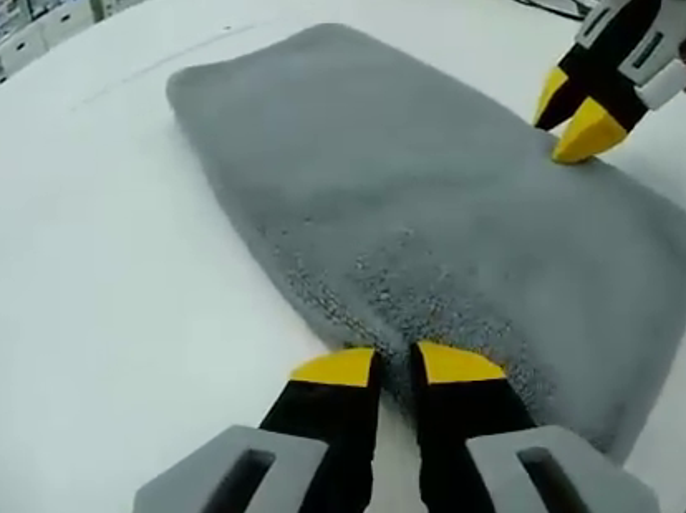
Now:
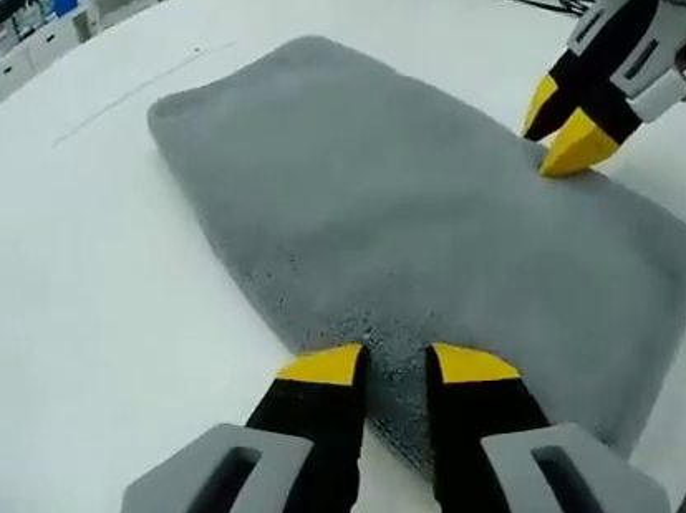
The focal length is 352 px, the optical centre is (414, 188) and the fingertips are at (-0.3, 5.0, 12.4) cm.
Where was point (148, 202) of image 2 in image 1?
[165, 166]
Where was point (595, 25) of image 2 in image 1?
[603, 19]
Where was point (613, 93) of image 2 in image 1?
[622, 82]
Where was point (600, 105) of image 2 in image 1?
[609, 93]
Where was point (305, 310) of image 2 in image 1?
[320, 268]
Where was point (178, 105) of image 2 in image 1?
[198, 76]
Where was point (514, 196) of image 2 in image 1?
[525, 179]
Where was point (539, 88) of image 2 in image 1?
[549, 79]
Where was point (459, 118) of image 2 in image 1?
[474, 105]
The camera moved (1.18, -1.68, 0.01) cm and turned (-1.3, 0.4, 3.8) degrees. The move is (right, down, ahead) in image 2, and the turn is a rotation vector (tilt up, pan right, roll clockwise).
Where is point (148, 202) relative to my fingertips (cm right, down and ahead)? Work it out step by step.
In image 1: (165, 166)
Lens distortion: too large to triangulate
Depth ≈ 18.8 cm
Right of the camera ≈ -18.0 cm
Down from the camera ≈ 1.0 cm
Offset = (right, down, depth) − fingertips = (-18.0, 1.0, 18.8) − (-0.3, 5.0, 12.4) = (-17.7, -4.0, 6.4) cm
Between the fingers? no
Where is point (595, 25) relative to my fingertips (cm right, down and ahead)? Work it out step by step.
In image 1: (603, 19)
Lens distortion: too large to triangulate
Depth ≈ 18.0 cm
Right of the camera ≈ 11.3 cm
Down from the camera ≈ -10.1 cm
Offset = (right, down, depth) − fingertips = (11.3, -10.1, 18.0) − (-0.3, 5.0, 12.4) = (11.6, -15.1, 5.6) cm
Between the fingers? no
